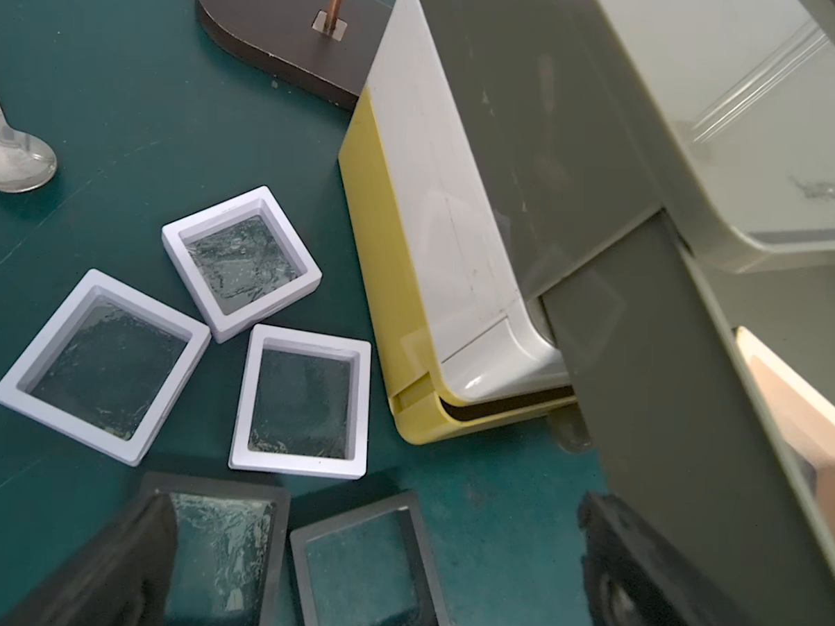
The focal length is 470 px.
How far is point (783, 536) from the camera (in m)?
0.09
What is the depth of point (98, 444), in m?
0.21
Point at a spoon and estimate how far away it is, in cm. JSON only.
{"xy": [17, 163], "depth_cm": 25.6}
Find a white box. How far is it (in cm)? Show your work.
Location: (100, 291)
Endpoints: (39, 331), (174, 401)
Size in pixels = √((174 - 39)² + (401 - 331)²) = 152 px
Real size ≈ 7.1 cm
Depth = focal length · real size / size in pixels = 470 · 7.1 / 152 = 22.0 cm
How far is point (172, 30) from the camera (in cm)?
34.7
